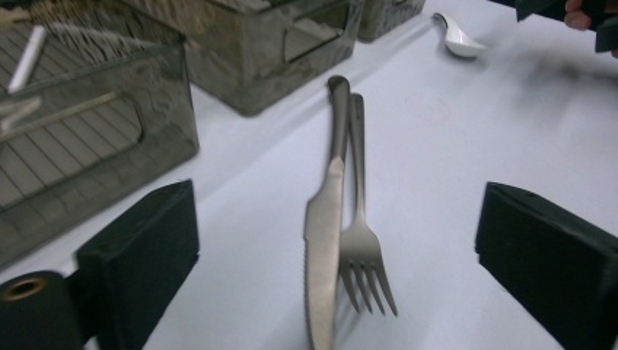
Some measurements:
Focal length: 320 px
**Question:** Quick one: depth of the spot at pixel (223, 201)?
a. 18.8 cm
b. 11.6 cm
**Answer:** a

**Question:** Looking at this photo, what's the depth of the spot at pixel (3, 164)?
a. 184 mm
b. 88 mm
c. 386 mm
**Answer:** a

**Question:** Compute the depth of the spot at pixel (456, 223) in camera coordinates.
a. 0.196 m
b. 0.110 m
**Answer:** a

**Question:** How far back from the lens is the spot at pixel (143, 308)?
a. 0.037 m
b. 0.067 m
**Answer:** b

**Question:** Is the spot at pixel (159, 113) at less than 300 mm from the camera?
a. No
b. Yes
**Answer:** b

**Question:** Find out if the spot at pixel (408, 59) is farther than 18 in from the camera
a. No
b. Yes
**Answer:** a

